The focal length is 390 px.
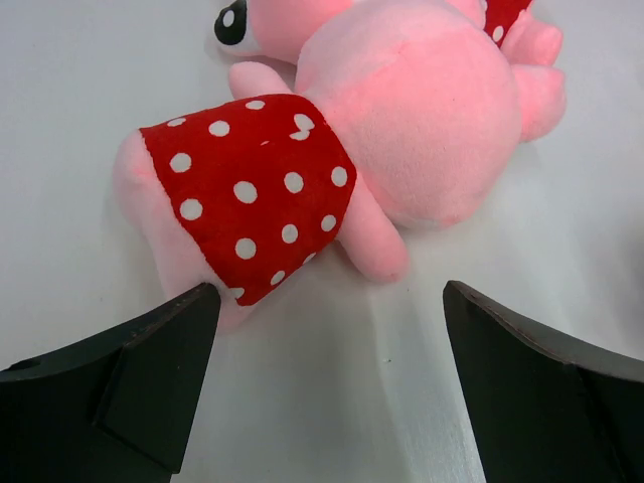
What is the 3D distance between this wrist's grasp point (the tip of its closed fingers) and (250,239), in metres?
0.04

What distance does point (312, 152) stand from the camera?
0.15 m

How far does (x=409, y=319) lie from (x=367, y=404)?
0.04 meters

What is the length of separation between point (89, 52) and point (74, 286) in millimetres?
169

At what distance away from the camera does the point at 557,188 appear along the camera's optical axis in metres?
0.23

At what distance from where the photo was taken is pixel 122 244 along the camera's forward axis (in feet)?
0.66

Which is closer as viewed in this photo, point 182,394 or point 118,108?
point 182,394

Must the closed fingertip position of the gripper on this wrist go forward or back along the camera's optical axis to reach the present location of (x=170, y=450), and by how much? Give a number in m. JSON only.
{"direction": "back", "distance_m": 0.043}

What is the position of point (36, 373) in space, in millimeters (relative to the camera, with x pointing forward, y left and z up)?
(65, 48, -22)

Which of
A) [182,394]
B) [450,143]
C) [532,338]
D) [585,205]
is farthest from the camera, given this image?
[585,205]

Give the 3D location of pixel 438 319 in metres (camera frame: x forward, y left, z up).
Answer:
(0.193, -0.055, -0.038)

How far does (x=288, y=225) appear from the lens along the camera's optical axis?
15.0 cm

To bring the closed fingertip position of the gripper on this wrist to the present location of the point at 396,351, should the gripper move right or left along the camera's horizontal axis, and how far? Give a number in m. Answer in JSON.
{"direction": "right", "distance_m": 0.032}

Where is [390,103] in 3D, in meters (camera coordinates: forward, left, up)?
(0.149, -0.024, 0.053)

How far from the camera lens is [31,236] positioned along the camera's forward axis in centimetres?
20.0

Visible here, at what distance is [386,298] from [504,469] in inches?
4.11

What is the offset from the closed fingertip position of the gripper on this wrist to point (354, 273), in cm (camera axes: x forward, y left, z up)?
(5.2, -1.3, 0.3)

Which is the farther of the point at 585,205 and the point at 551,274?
the point at 585,205

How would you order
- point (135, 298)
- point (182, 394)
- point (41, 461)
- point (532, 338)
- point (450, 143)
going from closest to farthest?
point (41, 461)
point (532, 338)
point (182, 394)
point (450, 143)
point (135, 298)

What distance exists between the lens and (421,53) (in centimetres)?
15.0

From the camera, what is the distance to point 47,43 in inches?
10.34

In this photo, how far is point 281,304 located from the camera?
192mm

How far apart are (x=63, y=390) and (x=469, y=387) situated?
0.11m

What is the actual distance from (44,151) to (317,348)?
0.631 ft

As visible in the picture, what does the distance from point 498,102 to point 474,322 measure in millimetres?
94

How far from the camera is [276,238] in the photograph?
0.15 m

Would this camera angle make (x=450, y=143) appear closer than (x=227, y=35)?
Yes
